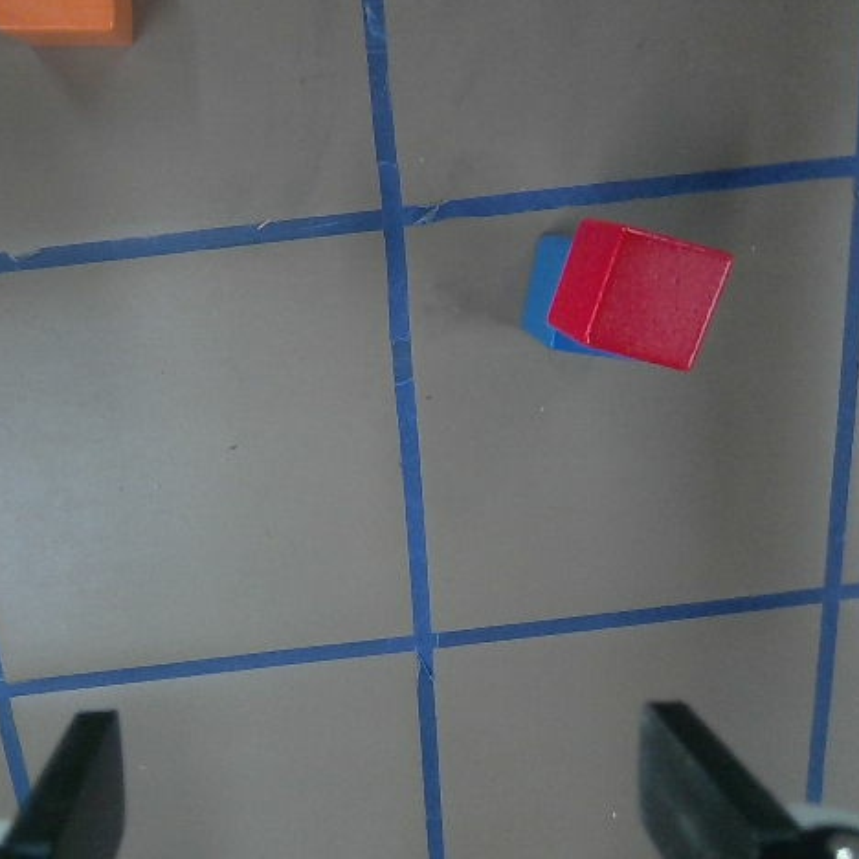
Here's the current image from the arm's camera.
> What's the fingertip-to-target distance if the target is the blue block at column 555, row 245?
around 11.8 inches
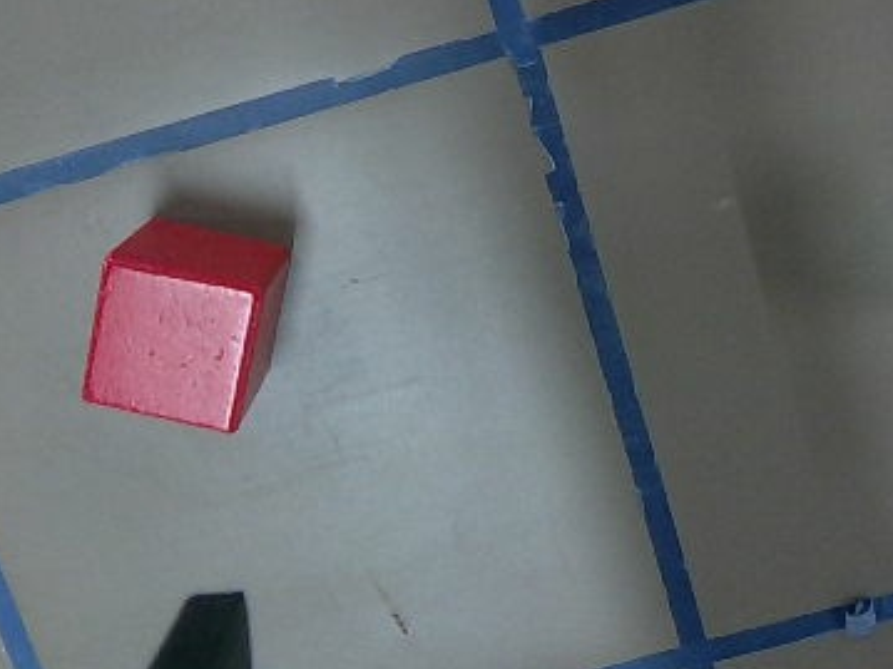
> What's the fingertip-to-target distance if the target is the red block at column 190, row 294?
around 8.5 inches
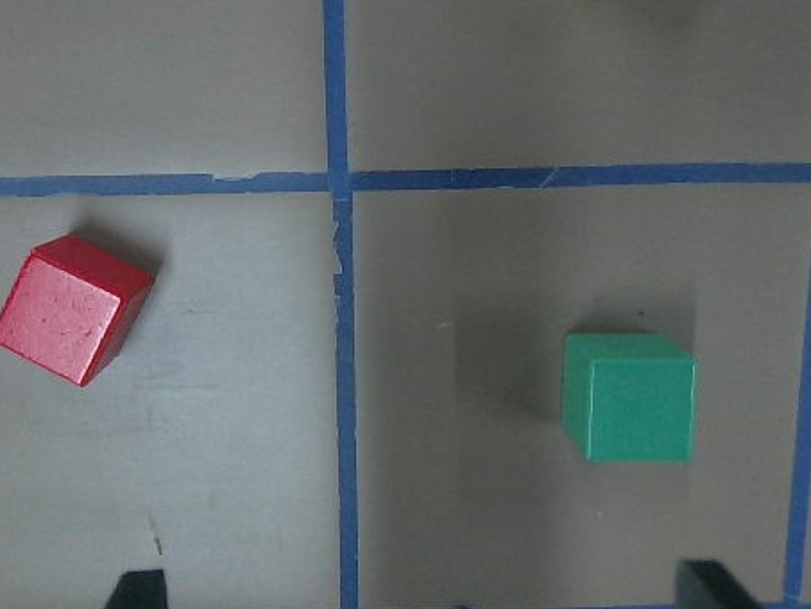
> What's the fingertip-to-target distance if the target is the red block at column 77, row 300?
around 10.0 inches
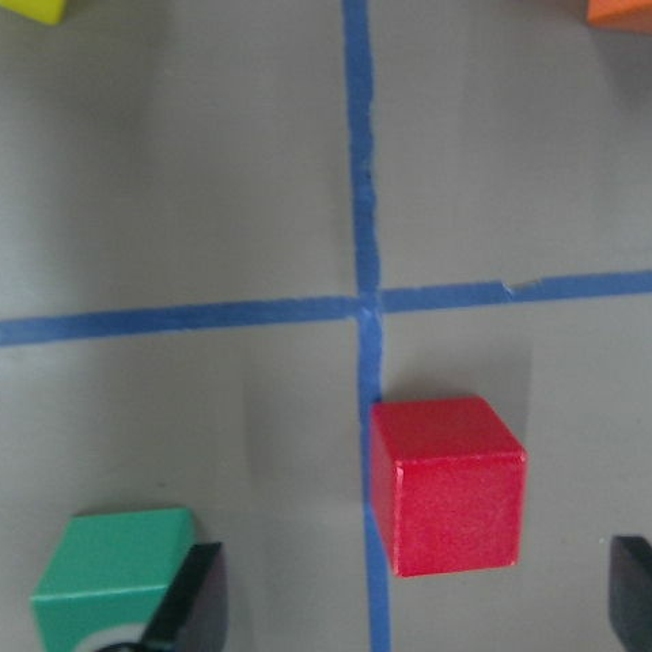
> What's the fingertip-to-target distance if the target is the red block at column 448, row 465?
around 2.4 inches
